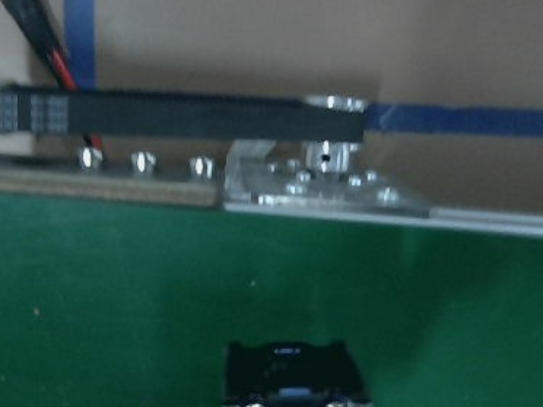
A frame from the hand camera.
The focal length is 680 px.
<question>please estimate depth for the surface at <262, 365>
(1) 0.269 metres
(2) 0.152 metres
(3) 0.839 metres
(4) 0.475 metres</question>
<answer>2</answer>
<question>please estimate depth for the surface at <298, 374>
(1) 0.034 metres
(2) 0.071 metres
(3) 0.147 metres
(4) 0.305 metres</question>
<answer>3</answer>
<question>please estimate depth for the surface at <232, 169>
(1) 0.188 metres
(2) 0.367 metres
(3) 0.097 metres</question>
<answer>1</answer>
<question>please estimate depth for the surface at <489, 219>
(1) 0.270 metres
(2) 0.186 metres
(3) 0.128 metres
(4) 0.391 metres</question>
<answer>2</answer>
